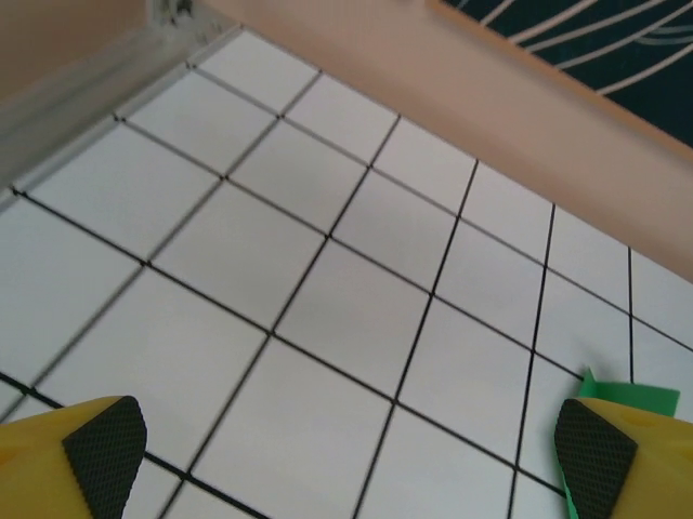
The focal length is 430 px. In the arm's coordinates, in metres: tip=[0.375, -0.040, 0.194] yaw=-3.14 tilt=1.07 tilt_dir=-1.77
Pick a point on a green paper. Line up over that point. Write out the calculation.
Green paper: pixel (661, 400)
Where the gripper would land: (235, 491)
Error right in the image ≈ 0.293 m
Error up in the image ≈ 0.063 m
Image right, in the arm's axes = (cos(yaw), sin(yaw)) = (cos(-3.14), sin(-3.14)) = (-1.000, -0.002)
Image up, in the arm's axes = (-sin(yaw), cos(yaw)) = (0.002, -1.000)
Move = error right · image right + error up · image up = 0.293 · (-1.000, -0.002) + 0.063 · (0.002, -1.000) = (-0.293, -0.064) m
Target = tip + move = (0.375, -0.040) + (-0.293, -0.064) = (0.082, -0.104) m
Length of the move = √((-0.293)² + (-0.064)²) = 0.300 m
Lined up already (within 0.02 m)? 0.300 ≥ 0.02, so no
